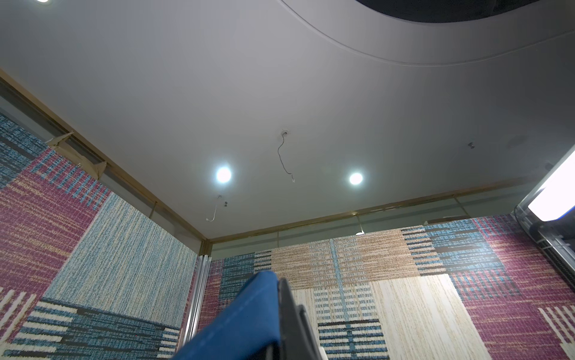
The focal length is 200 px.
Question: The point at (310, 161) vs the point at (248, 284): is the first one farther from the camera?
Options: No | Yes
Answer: Yes

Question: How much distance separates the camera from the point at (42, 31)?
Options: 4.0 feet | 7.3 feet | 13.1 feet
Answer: 4.0 feet

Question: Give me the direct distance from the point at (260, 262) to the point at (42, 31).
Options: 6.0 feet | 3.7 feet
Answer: 6.0 feet

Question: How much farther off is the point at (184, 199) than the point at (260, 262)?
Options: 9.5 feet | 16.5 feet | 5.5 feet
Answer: 5.5 feet

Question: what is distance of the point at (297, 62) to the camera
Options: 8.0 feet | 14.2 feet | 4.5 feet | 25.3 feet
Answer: 4.5 feet

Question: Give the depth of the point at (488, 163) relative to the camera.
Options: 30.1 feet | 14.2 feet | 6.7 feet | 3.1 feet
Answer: 6.7 feet

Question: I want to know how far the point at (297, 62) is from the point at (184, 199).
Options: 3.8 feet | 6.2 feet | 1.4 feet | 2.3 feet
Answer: 6.2 feet

